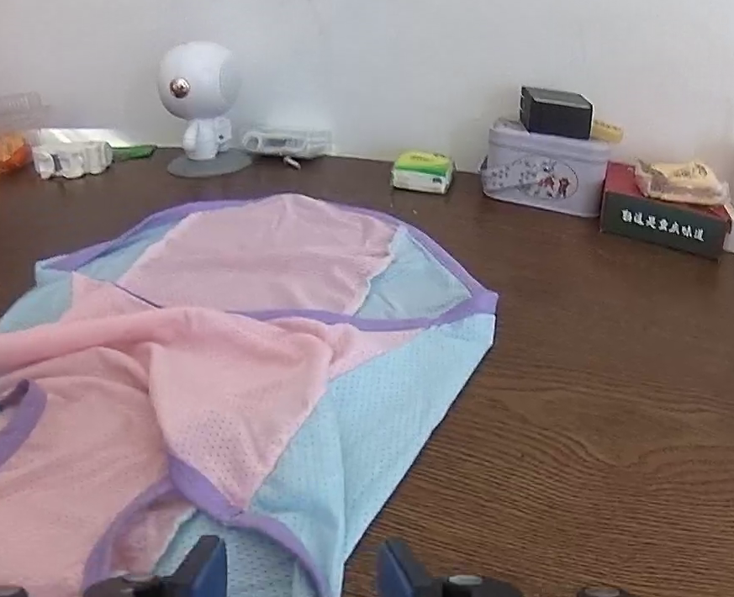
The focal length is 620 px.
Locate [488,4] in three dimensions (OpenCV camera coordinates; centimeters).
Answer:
(11.7, -27.7, 53.5)

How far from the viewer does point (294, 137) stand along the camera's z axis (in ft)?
2.040

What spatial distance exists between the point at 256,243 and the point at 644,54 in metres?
0.386

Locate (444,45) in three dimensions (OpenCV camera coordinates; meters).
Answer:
(0.077, -0.244, 0.568)

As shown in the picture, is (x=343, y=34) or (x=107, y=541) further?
(x=343, y=34)

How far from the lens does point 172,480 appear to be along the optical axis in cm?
23.2

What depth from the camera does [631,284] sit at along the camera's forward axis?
41.2 centimetres

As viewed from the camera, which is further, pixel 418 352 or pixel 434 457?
pixel 418 352

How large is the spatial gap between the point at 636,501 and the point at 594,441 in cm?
4.0

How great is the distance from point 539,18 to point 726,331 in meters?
0.326

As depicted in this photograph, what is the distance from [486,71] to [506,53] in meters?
0.027

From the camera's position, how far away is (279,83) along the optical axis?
2.106ft

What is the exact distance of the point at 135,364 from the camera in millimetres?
296

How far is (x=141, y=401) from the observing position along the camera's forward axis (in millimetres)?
272

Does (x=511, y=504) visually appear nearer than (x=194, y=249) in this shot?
Yes

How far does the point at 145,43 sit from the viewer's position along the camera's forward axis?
66.6 cm

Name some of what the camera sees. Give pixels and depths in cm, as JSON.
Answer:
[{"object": "tin", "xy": [546, 174], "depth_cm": 51.3}, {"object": "dark red box", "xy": [665, 216], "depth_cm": 46.3}]

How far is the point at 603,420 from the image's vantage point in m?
0.286
